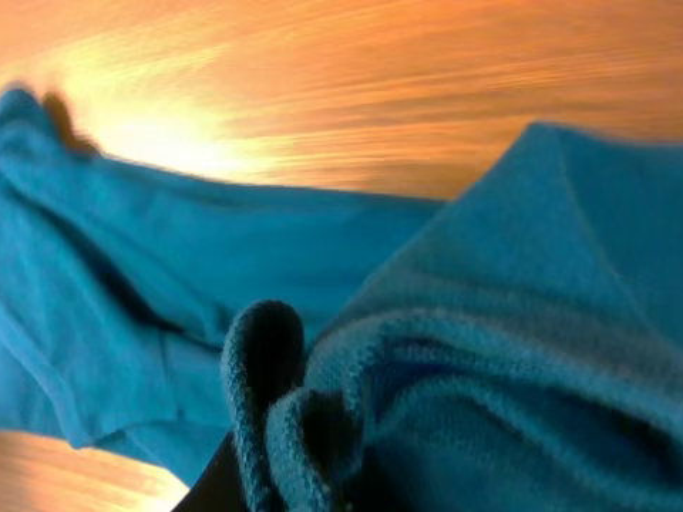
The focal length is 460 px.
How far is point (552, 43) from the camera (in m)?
0.217
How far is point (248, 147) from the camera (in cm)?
28.3
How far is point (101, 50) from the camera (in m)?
0.338
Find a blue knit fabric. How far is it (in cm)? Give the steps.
Pixel: (108, 256)
Opposite edges: (115, 450), (189, 177)
Span in pixels = sqrt((189 - 115)^2 + (450 - 177)^2) = 283 px
True span ≈ 18.7 cm
Depth = focal length * true span / span in pixels = 460 * 18.7 / 283 = 30.4 cm
